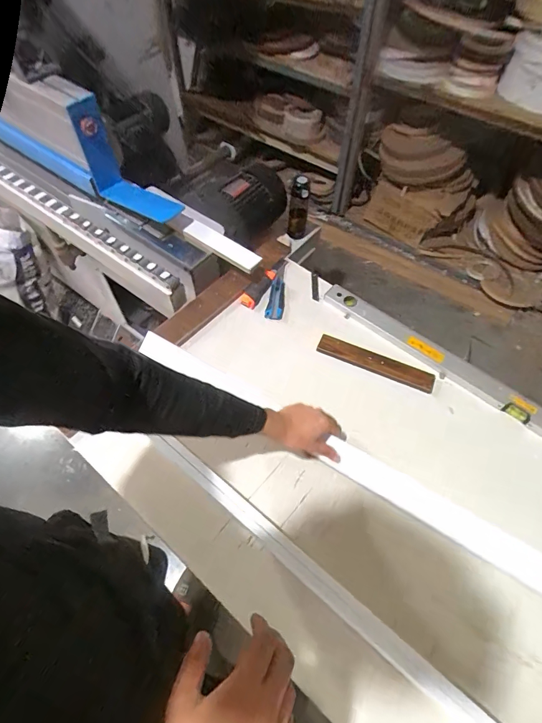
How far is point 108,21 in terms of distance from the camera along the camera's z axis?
115.8 cm

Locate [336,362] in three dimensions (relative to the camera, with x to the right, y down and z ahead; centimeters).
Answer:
(15.1, 0.2, 89.0)

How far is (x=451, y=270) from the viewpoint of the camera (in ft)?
7.22

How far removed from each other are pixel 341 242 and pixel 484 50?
1137mm

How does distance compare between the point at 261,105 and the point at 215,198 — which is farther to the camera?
the point at 261,105

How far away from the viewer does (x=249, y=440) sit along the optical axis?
2.648ft

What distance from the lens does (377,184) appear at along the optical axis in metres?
2.32

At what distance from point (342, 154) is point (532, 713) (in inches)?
95.04

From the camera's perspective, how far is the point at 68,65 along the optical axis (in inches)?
36.03

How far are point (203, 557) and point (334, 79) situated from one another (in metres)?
2.50

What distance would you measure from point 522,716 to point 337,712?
0.937 feet

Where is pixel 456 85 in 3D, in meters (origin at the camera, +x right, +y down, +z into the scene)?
(0.927, -1.378, 1.906)

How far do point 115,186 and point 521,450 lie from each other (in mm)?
1154

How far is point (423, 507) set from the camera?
2.223 feet

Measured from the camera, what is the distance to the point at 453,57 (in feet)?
6.27

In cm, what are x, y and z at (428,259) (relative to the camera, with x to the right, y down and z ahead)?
(93.5, -60.3, 226.5)

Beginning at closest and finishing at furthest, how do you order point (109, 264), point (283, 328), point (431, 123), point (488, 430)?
point (488, 430) → point (283, 328) → point (109, 264) → point (431, 123)

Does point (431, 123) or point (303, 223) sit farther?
point (431, 123)

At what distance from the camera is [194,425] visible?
1.971 ft

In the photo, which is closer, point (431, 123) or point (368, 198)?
point (431, 123)

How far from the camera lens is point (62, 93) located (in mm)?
891

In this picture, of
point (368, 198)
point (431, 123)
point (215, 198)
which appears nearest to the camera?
point (215, 198)

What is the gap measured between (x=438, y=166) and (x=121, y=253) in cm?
176.1
